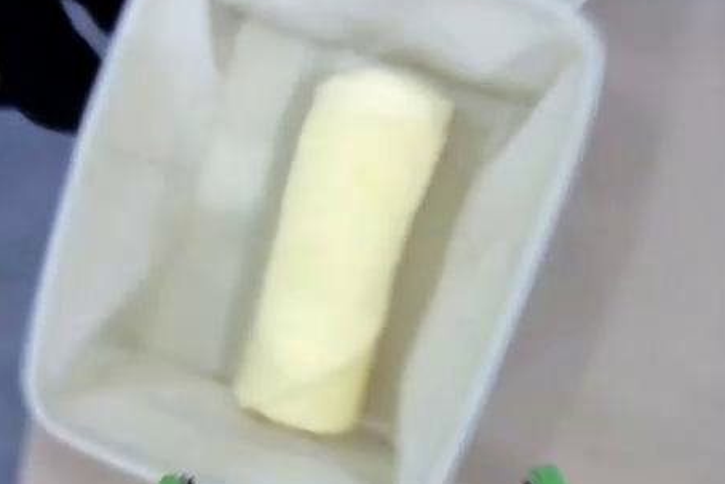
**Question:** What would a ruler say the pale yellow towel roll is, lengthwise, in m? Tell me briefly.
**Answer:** The length of the pale yellow towel roll is about 0.216 m.

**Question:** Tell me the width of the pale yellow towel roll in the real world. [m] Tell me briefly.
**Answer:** The true width of the pale yellow towel roll is 0.073 m.

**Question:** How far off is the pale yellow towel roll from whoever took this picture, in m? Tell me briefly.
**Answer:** Along the camera's viewing axis, the pale yellow towel roll is 0.304 m out.

